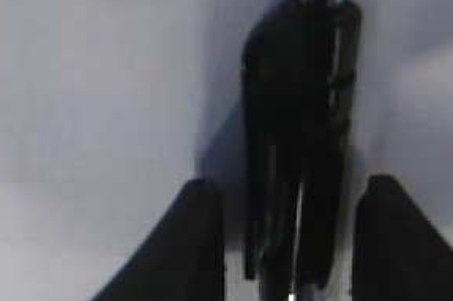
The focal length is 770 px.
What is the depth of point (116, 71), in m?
0.111
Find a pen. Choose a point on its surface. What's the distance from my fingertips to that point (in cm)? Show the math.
Where the fingertips would meet: at (284, 201), depth ≈ 12.1 cm
Pen: at (300, 49), depth ≈ 10.0 cm
Ahead = object depth − fingertip depth = 10.0 − 12.1 = -2.1 cm
Right of the fingertips ≈ 0.2 cm
Down from the fingertips ≈ -2.4 cm
Total distance = √(ahead² + right² + down²) = √((-2.1)² + 0.2² + (-2.4)²) = 3.2 cm
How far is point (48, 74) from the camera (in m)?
0.111
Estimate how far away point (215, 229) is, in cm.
10.4
